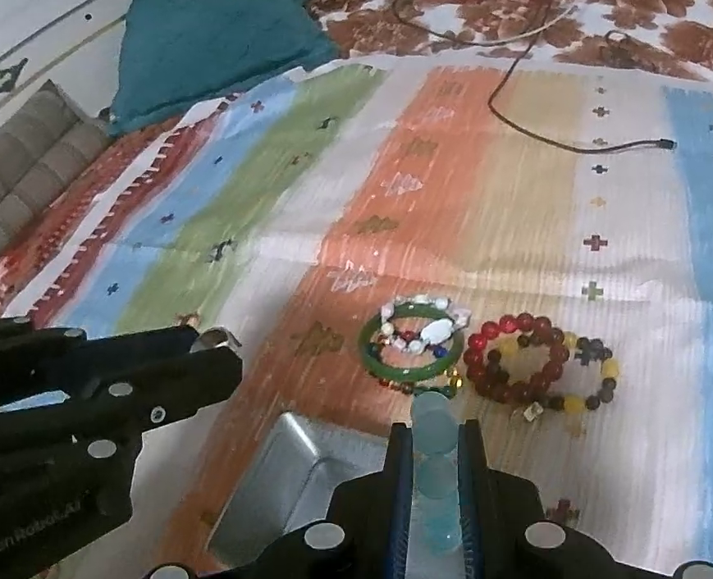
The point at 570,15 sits 706 mm from the camera.
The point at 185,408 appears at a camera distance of 138 mm.
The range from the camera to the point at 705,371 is 274 mm.
